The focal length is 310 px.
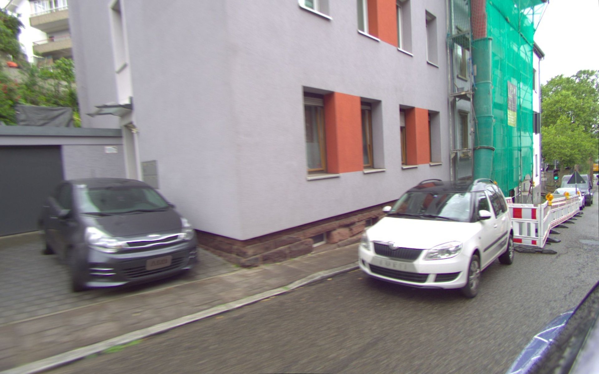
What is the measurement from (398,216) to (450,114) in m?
8.37

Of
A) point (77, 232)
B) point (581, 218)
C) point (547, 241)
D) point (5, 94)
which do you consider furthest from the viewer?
point (5, 94)

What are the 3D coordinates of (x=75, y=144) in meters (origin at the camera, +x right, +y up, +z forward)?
(-6.15, 1.06, 8.67)

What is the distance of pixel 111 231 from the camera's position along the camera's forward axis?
13.7 ft

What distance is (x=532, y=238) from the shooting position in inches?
295

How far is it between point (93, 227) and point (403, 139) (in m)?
8.76

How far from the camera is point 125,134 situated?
372 inches

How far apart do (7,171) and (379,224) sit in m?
9.06

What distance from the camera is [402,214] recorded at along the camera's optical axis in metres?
5.07

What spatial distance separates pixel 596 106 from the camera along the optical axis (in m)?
54.5

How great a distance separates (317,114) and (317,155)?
92cm

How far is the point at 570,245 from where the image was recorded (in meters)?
7.75

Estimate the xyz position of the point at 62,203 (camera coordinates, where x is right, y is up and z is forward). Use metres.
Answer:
(-4.01, -0.33, 5.32)

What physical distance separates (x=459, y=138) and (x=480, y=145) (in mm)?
2085

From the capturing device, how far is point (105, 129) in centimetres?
909

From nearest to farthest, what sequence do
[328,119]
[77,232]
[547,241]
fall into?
[77,232]
[328,119]
[547,241]

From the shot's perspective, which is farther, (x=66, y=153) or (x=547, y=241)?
(x=66, y=153)

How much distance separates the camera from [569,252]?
23.2 feet

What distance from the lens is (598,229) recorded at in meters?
10.8

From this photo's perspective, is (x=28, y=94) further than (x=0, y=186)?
Yes

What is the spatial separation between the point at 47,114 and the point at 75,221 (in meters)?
9.60

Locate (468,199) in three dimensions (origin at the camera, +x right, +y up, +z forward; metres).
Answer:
(2.98, -0.27, 5.33)

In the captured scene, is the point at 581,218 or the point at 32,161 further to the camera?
the point at 581,218
